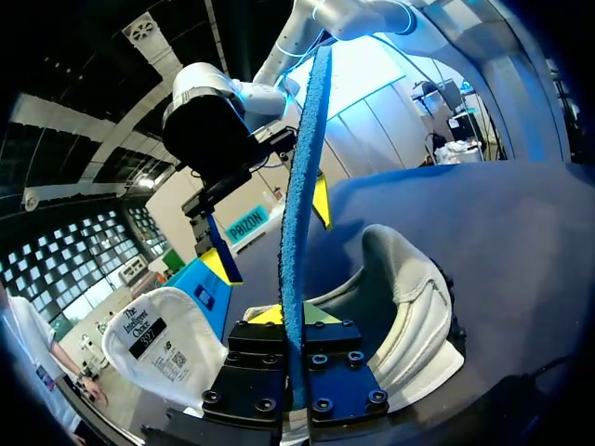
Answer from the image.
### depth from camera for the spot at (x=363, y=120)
Approximately 2.0 metres.

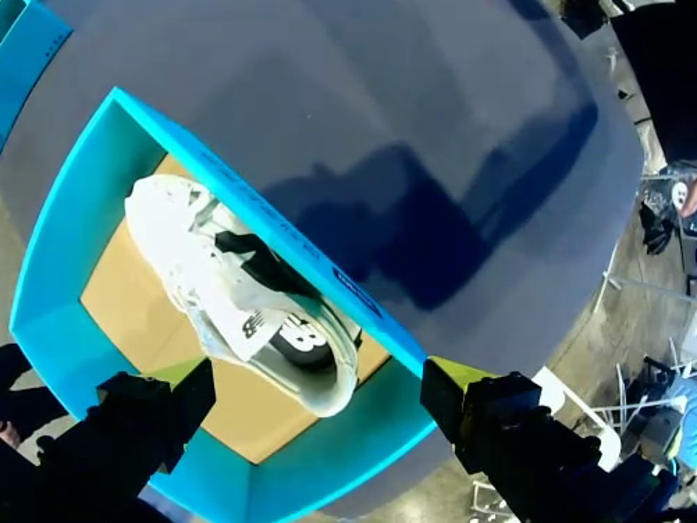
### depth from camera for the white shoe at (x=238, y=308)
Approximately 0.2 metres.

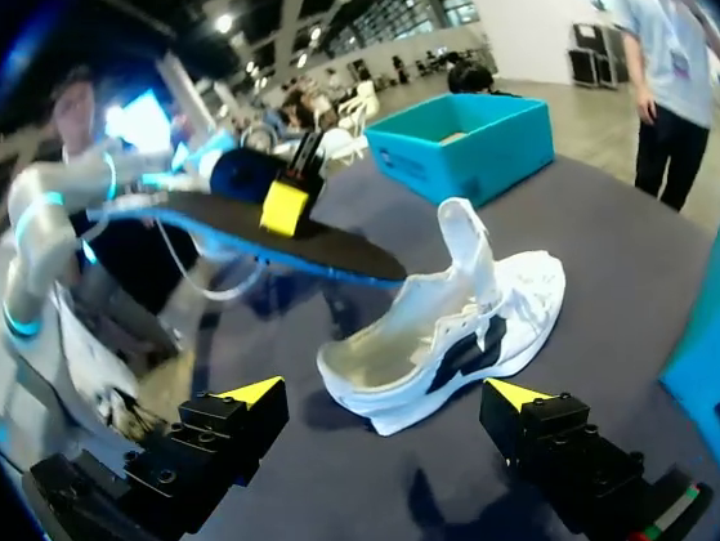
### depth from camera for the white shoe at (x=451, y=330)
Approximately 0.2 metres.

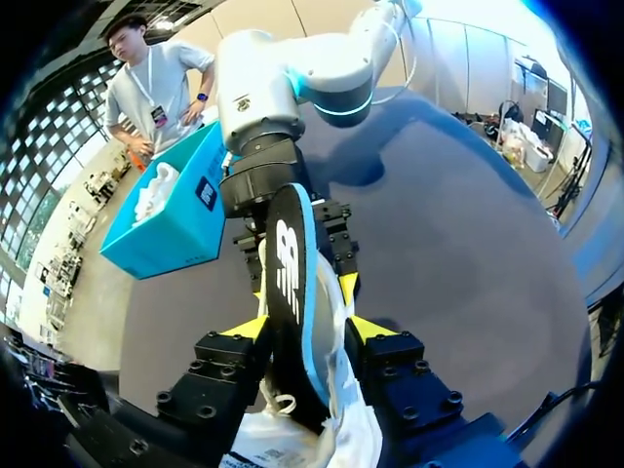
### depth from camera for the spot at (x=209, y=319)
Approximately 0.3 metres.

